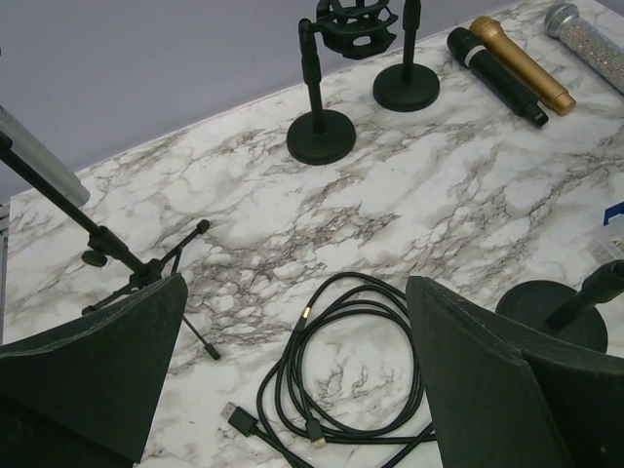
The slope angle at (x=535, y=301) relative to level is 7°.
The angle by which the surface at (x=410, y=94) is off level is 5°.
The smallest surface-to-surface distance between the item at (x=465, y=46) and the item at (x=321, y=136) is 220 mm.
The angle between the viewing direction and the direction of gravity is 33°.
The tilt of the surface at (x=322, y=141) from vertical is 85°.
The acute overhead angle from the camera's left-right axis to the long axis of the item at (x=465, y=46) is 69°.
